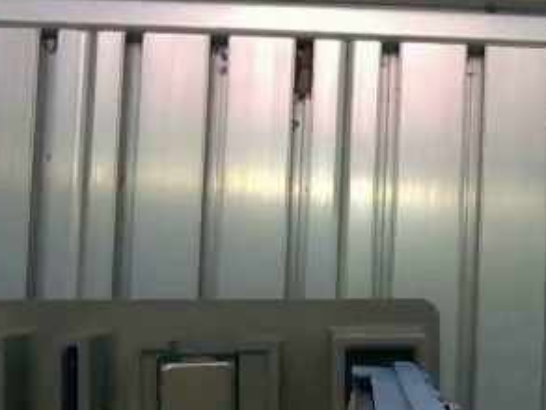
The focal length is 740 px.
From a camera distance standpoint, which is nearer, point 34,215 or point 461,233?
point 461,233

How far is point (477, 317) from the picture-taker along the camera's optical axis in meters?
0.329

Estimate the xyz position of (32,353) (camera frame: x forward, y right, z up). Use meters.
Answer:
(0.337, -0.106, -0.066)

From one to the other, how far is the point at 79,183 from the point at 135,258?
44 millimetres

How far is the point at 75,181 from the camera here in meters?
0.357

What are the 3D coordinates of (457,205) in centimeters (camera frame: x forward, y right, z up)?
(33.6, 8.5, 0.0)

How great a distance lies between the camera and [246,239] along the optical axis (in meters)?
0.344

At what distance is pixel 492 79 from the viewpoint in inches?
13.44

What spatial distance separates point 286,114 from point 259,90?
0.017 m

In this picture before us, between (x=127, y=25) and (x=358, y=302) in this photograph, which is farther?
(x=127, y=25)

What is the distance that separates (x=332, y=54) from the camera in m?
0.351

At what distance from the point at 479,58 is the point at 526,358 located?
0.470 ft

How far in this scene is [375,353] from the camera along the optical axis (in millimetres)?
303

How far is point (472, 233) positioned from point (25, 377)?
21.1cm

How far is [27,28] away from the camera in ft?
1.207

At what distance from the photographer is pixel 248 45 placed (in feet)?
1.166

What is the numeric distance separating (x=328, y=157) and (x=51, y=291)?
142mm

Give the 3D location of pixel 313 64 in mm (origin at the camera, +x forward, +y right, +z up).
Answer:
(352, 20, 65)

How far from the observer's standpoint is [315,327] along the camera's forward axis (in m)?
0.327

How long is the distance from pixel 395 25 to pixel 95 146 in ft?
0.494
